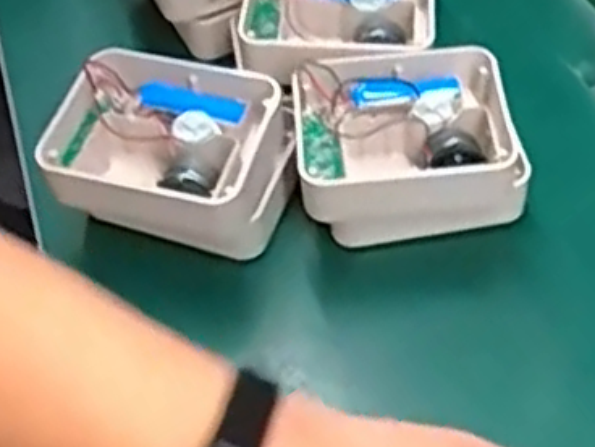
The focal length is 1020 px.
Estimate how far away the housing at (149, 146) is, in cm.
63.8
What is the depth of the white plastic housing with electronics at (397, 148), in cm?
63.6
